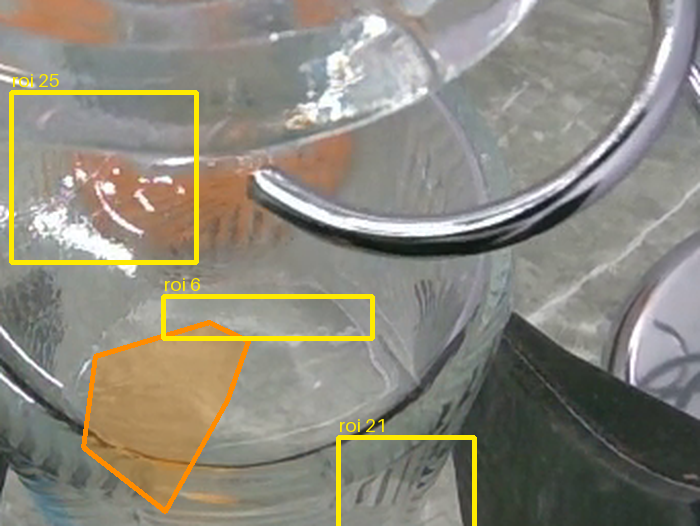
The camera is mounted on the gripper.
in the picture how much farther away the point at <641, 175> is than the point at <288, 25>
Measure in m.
0.261 metres
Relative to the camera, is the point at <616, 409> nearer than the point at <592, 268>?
yes
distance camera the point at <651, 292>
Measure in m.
0.297 metres
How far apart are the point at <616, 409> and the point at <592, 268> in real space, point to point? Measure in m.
0.234 metres
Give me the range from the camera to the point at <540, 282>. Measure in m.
0.323 metres
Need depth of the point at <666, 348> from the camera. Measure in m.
0.288 metres
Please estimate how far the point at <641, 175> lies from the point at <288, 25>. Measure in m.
0.284 metres
